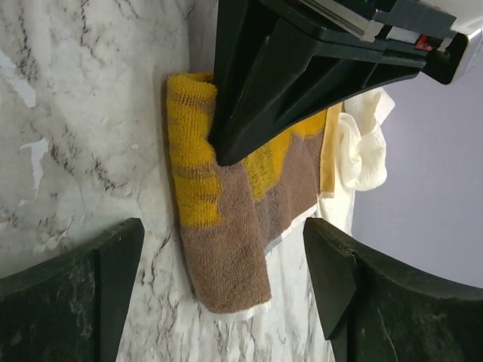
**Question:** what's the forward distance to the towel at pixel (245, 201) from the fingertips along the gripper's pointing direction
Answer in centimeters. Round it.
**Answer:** ~3 centimeters.

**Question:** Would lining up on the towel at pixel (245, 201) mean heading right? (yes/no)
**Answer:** Yes.

